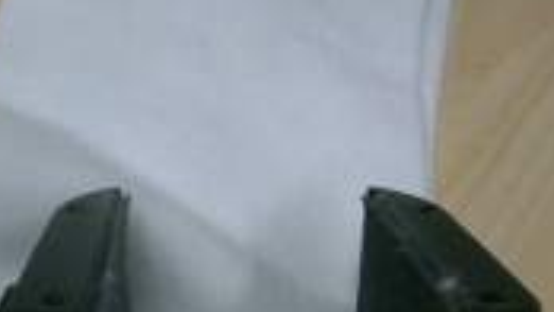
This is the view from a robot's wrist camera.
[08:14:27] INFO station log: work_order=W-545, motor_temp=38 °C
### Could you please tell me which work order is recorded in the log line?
The work order recorded in the log line is W-545.

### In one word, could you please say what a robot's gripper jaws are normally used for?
Grasping

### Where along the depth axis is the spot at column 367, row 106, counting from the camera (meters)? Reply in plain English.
That's 0.136 meters.

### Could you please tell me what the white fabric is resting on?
The white fabric is lying on a light wooden surface.

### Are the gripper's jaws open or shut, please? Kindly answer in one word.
Open

